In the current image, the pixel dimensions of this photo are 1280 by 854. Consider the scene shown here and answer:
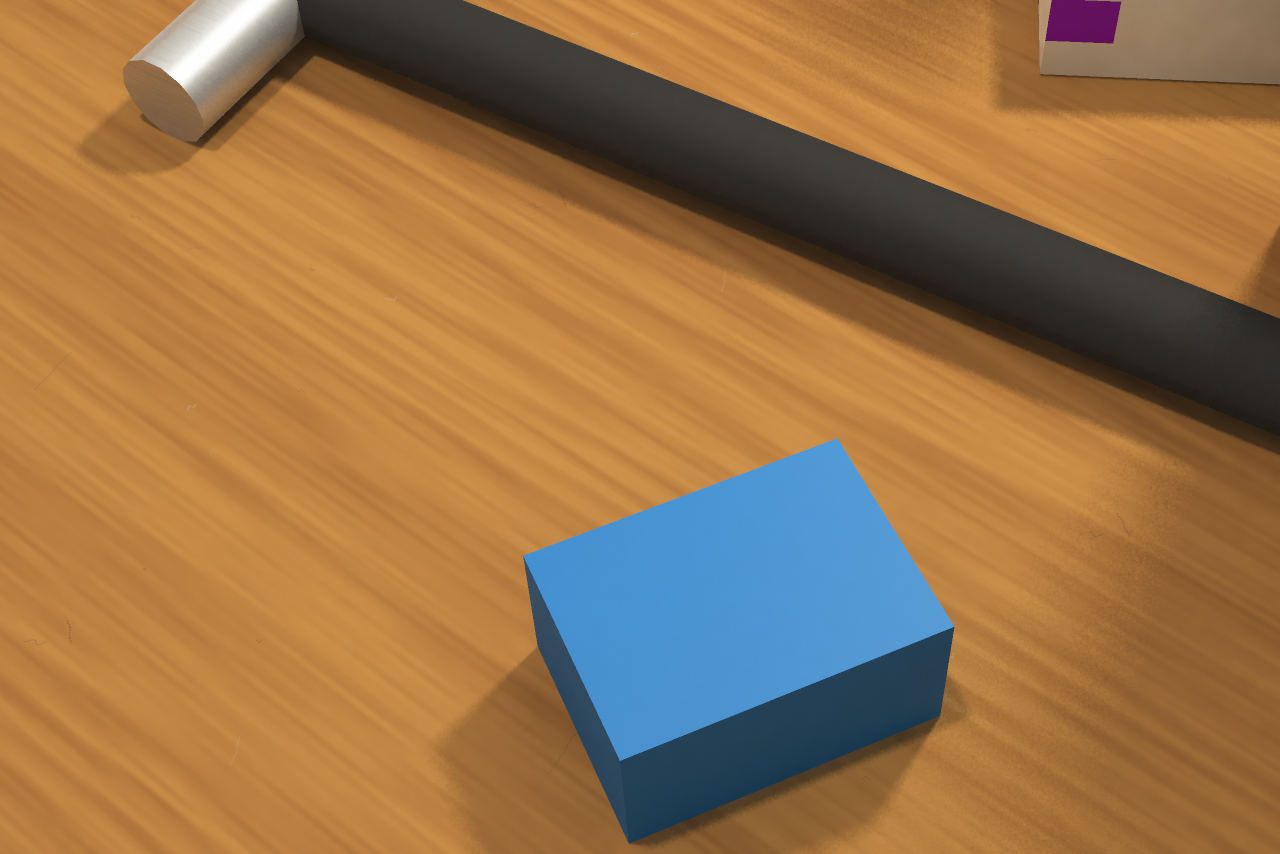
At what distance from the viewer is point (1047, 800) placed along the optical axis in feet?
1.314

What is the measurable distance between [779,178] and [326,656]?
0.159 m

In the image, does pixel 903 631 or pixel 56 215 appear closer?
pixel 903 631

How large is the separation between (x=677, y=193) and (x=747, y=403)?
0.071 m

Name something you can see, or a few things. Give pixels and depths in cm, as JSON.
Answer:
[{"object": "block", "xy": [737, 637], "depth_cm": 38.6}]

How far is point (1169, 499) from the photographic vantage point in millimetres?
444

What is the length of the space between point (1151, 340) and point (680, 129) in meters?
0.127

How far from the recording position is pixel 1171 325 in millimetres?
445

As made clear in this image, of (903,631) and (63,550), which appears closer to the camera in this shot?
(903,631)

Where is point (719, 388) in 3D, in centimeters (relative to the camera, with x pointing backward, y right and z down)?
(-46.9, 1.9, -0.9)

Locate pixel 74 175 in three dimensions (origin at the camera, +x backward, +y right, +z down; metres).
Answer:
(-0.523, -0.150, -0.067)

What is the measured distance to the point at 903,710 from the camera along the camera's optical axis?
1.326ft

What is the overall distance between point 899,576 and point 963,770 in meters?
0.045

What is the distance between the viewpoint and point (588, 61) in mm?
504

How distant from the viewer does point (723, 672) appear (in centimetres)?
38.1

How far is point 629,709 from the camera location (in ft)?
1.237

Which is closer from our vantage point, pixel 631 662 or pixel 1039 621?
pixel 631 662

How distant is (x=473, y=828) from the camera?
0.402 m
